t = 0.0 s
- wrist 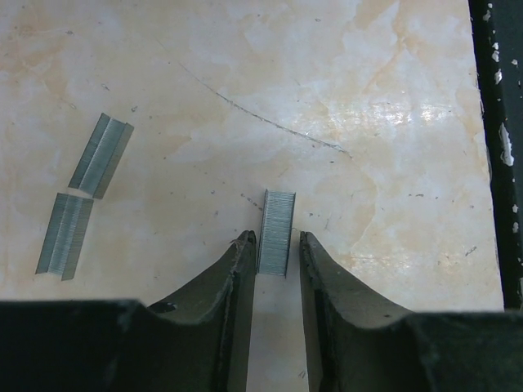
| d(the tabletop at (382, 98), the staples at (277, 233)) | 7.6 cm. |
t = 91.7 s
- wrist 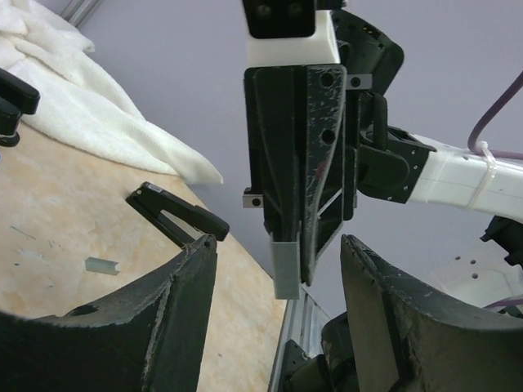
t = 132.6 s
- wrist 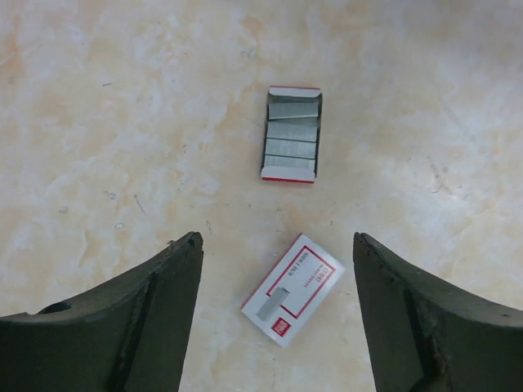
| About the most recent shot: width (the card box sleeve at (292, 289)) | 4.1 cm. |
